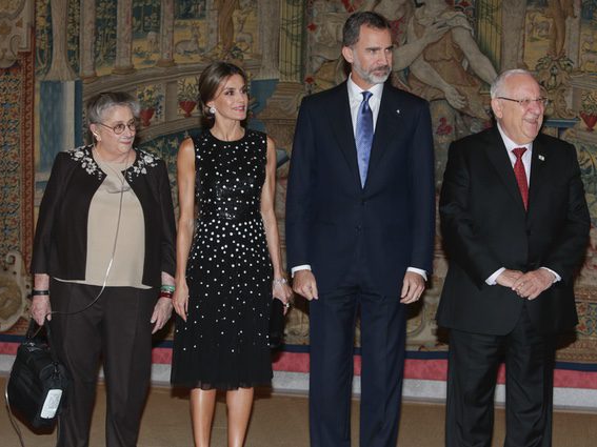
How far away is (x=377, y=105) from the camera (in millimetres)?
3943

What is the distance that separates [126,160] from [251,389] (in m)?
1.12

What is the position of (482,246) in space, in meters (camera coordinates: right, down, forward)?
(0.74, 0.09, 3.87)

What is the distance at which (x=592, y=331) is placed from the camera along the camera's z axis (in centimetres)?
589

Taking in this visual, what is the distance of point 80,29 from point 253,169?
2876 mm

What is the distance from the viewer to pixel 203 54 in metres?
6.33

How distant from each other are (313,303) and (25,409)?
126 centimetres

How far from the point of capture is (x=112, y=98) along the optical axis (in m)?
4.08

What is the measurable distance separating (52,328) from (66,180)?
2.04 feet

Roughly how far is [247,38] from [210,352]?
2738mm

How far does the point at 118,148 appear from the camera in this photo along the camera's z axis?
4.06 meters

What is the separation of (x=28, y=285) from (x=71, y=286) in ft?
9.15

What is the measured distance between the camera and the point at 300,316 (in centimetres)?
628

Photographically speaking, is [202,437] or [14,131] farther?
[14,131]

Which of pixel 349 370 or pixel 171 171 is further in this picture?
pixel 171 171

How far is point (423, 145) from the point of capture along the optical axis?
3.91 meters

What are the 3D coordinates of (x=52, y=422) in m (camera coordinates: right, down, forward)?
(-1.00, 0.81, 3.97)

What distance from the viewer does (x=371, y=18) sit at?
12.5 feet

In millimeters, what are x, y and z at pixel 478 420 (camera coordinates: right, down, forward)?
(738, 808, 3960)

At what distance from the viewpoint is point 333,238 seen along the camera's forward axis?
3.90 m

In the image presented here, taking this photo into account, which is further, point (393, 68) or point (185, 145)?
point (393, 68)
